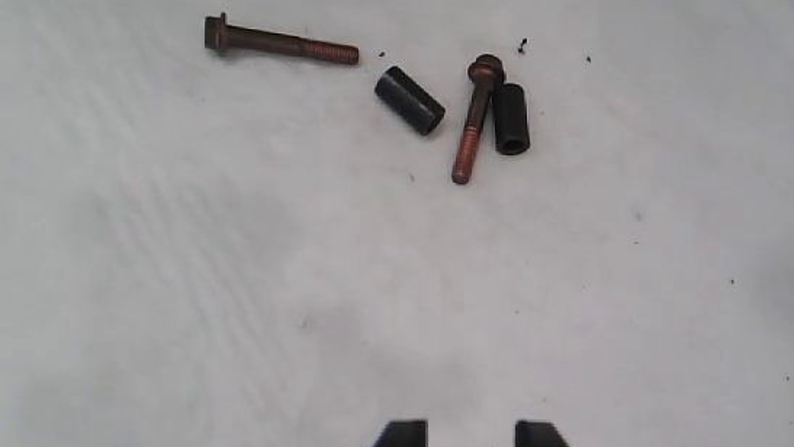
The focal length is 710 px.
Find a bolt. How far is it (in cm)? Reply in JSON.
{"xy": [221, 38], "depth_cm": 35.1}
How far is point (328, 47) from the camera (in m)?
0.369
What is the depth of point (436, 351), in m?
0.330
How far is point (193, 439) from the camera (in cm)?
28.9
